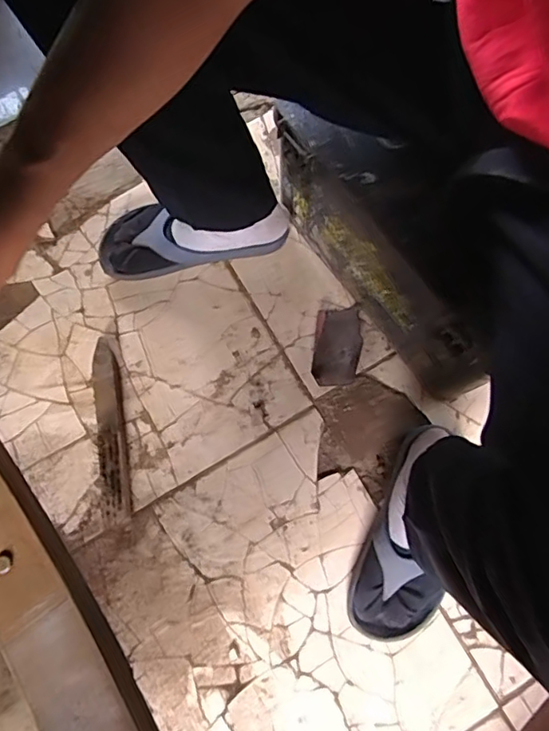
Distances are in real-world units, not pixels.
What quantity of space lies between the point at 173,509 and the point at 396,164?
46.7cm

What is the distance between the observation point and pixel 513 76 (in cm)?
33.3

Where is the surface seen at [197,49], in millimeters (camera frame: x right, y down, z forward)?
(-46, -190, 321)

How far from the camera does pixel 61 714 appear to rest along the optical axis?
0.395m

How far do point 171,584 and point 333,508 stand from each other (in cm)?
21.0

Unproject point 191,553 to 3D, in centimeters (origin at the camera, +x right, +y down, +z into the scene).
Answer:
(-9.8, 22.4, 66.5)

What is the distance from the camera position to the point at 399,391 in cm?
69.7

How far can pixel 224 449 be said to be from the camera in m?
0.687

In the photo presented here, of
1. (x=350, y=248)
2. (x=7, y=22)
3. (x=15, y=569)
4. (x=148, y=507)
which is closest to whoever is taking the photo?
(x=15, y=569)

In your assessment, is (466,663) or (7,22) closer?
(466,663)

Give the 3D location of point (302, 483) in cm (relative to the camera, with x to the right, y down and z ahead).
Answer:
(3.5, 14.4, 67.9)

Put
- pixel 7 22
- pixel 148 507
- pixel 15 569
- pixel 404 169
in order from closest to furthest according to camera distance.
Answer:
pixel 15 569
pixel 404 169
pixel 148 507
pixel 7 22

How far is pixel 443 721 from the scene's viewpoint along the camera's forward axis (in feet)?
2.027

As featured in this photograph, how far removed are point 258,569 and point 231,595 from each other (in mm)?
43

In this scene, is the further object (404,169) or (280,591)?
(280,591)

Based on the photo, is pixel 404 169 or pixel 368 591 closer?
pixel 404 169

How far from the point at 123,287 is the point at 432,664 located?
0.594m

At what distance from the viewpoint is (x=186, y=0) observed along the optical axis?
0.958ft

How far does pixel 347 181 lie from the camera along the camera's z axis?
1.701 feet

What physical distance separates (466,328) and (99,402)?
437 mm

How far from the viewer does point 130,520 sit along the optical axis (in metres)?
0.670

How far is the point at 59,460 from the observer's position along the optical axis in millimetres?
687

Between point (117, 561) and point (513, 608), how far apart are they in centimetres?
49.0
